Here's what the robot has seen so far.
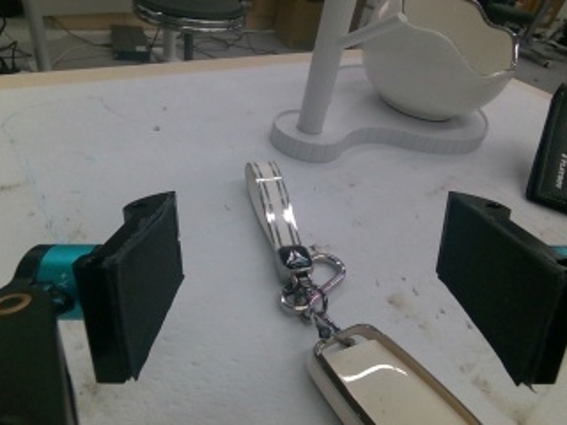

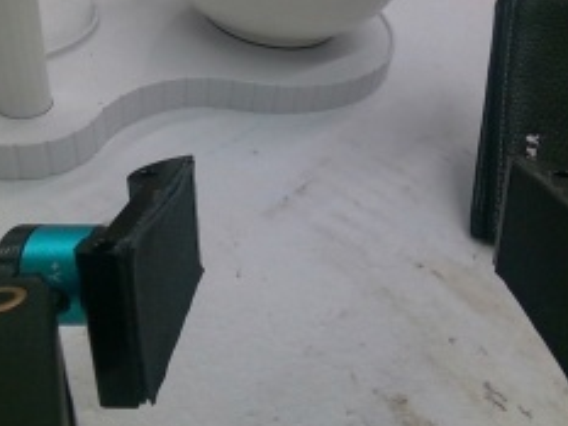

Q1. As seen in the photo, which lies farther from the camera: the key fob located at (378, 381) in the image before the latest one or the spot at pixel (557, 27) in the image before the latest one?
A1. spot at pixel (557, 27) in the image before the latest one

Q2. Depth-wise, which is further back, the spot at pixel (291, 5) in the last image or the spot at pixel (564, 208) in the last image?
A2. spot at pixel (291, 5) in the last image

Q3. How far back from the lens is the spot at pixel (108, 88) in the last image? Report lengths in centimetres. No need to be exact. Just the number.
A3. 22

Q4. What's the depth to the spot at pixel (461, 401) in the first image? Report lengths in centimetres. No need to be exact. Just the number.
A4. 16

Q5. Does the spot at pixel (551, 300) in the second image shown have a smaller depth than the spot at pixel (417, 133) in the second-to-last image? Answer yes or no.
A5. Yes.

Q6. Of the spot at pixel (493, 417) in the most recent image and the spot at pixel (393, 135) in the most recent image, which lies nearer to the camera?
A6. spot at pixel (493, 417) in the most recent image

